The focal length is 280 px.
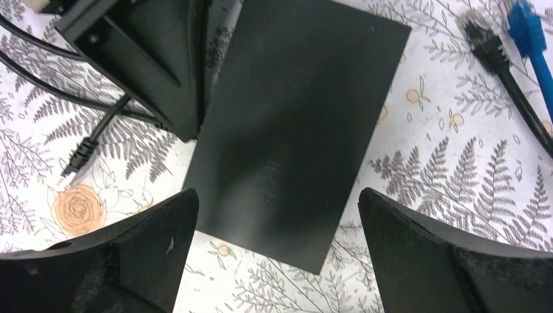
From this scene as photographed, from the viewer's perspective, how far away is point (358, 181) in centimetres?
19.4

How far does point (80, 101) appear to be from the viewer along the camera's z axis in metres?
0.204

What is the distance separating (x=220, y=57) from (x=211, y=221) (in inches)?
4.38

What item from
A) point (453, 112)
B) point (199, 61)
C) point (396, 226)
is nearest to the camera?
point (396, 226)

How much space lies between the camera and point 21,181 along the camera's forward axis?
0.213m

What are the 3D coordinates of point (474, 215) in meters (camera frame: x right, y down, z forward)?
(0.135, 0.040, 0.189)

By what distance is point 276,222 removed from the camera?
0.569 feet

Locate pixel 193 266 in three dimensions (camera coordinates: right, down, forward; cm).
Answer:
(-6.1, 8.1, 20.6)

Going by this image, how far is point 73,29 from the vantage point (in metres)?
0.135

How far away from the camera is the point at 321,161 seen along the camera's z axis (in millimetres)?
172

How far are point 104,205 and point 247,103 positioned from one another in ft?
0.439

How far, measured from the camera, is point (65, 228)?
0.212 meters

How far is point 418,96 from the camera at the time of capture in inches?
7.40

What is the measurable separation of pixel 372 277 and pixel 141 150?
188mm

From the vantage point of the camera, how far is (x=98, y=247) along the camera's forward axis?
7.3 centimetres

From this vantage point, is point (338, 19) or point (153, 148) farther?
point (153, 148)

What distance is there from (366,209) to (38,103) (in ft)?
0.784

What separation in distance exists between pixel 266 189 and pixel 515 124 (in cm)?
17.0

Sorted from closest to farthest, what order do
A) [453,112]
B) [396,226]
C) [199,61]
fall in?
[396,226] → [199,61] → [453,112]

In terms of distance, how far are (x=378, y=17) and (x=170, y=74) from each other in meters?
0.124

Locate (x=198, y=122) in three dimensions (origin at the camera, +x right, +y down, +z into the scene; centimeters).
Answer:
(-4.8, -2.1, 17.7)

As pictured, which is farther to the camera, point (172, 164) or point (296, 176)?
point (172, 164)
